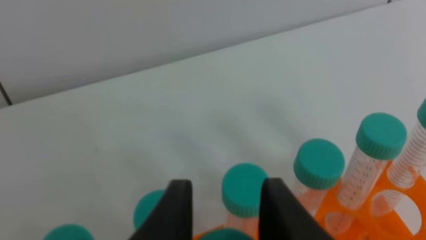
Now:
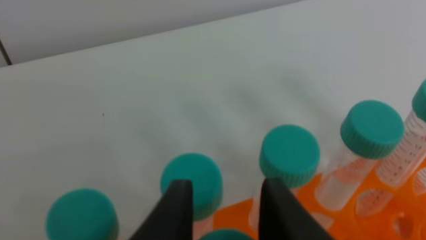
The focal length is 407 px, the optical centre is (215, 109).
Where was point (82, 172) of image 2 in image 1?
[76, 203]
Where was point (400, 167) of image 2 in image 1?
[354, 192]
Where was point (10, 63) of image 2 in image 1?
[10, 102]
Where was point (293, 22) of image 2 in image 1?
[270, 55]
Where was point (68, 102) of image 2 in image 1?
[63, 138]
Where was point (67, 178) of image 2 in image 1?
[62, 210]
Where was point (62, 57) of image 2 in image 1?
[58, 96]
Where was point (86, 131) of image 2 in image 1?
[80, 164]
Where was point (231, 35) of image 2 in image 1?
[214, 69]
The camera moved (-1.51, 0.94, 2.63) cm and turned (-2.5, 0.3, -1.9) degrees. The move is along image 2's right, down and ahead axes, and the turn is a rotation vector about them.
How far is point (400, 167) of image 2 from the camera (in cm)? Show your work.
In image 1: (354, 192)
Lens distortion: small
Without the rotation = (354, 192) rotated by (2.5, -0.3, 1.9) degrees = (348, 178)
Disparity in x = 348 - 400 = -52 px
Pixels from centre = 348 - 215 = 133 px
Depth = (focal length · move right - pixels from centre · move ahead) / disparity = (407 · (-1.51) - 133 · 2.63) / (-52) = (-614.57 - 349.79) / (-52) = -964.36 / (-52) = 18.5 cm
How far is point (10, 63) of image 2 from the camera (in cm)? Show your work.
In image 1: (10, 102)
Lens distortion: small
Without the rotation = (10, 102) rotated by (2.5, -0.3, 1.9) degrees = (8, 77)
Disparity in y = 77 - 63 = 14 px
Pixels from centre = 77 - 109 = -32 px
Depth = (focal length · move down - pixels from centre · move ahead) / disparity = (407 · 0.94 - (-32) · 2.63) / 14 = (382.58 - (-84.16)) / 14 = 466.74 / 14 = 33.3 cm
